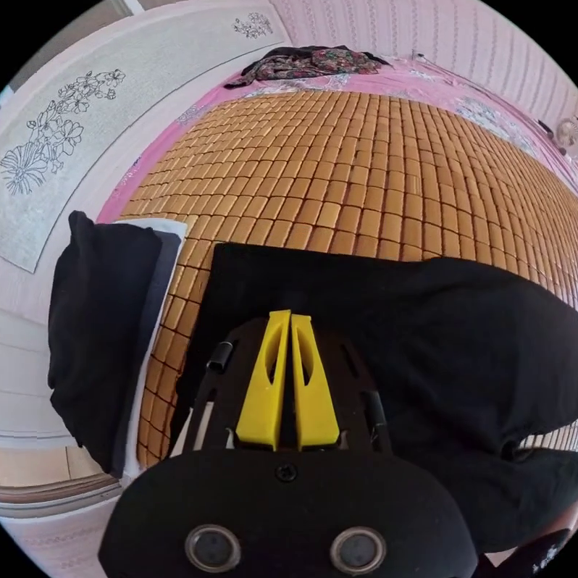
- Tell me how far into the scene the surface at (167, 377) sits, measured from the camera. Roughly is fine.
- Close to 7 inches.
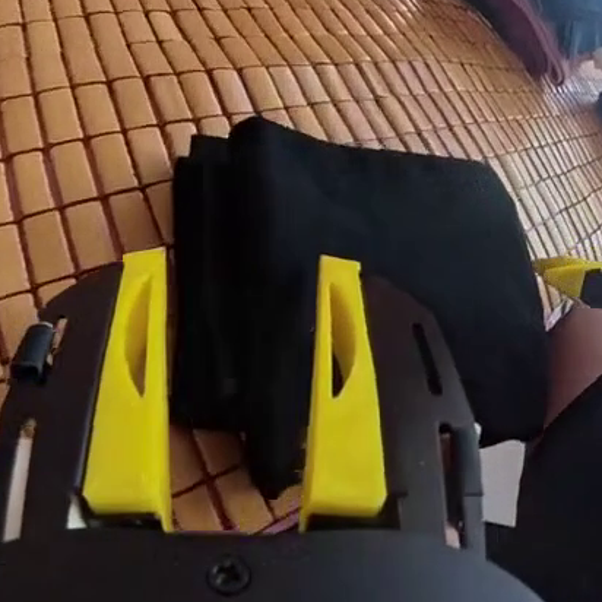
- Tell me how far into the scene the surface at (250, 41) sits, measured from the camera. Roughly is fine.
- Close to 11 inches.
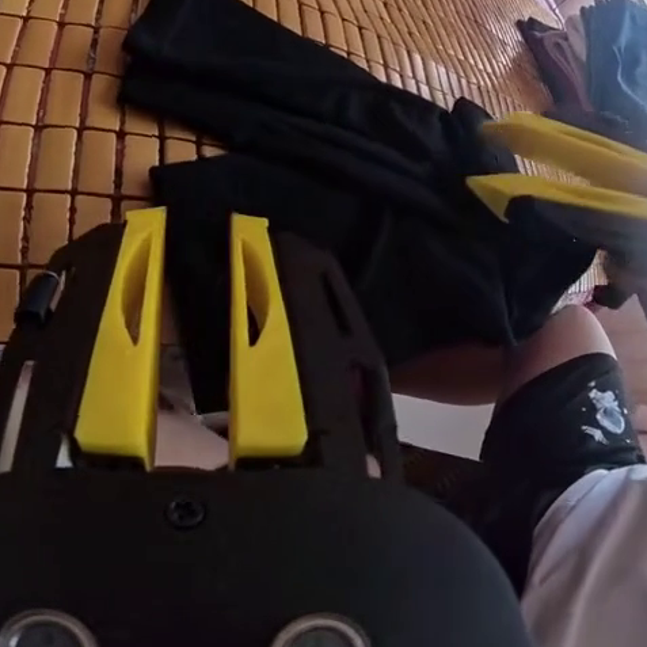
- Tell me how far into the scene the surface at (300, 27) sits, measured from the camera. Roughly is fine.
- Close to 10 inches.
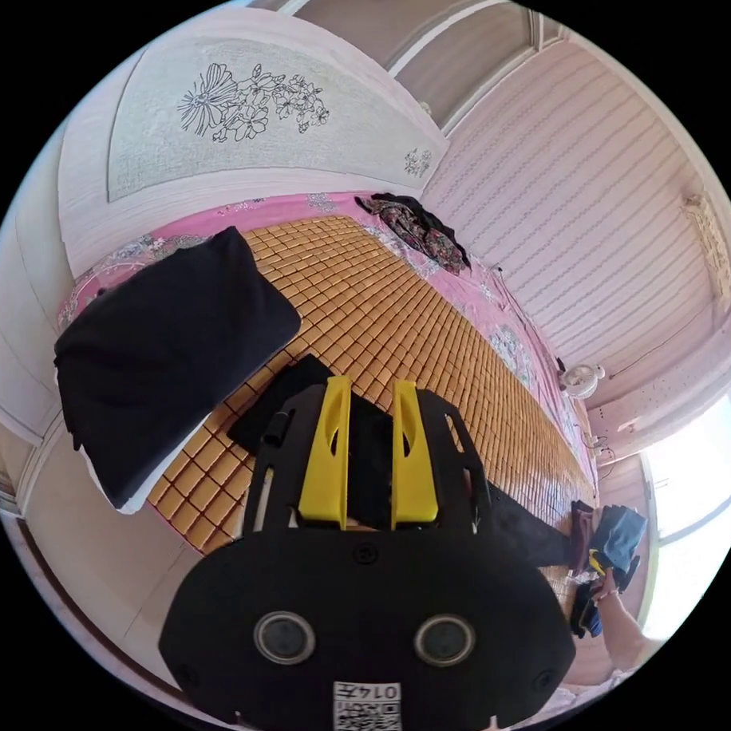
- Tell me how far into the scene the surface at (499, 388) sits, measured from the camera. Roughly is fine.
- Close to 23 inches.
